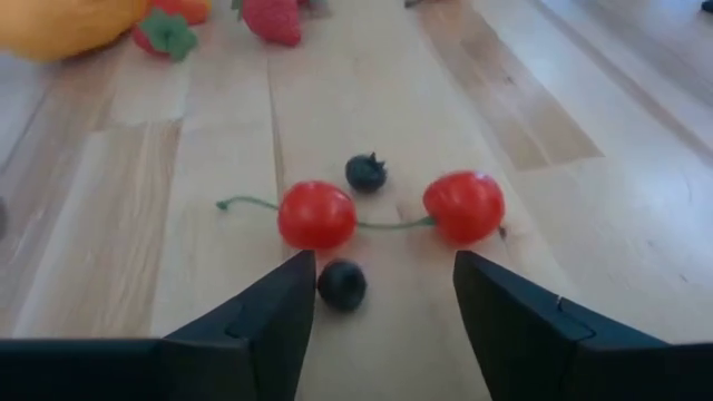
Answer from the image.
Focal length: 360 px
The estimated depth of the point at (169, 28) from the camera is 0.203 meters.
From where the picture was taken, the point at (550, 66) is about 0.186 meters away.
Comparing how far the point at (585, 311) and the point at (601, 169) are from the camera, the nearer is the point at (585, 311).
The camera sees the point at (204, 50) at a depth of 0.213 meters.
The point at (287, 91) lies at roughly 0.184 meters from the camera.
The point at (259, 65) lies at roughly 0.200 meters from the camera.
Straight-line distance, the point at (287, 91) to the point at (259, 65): 0.032 meters.
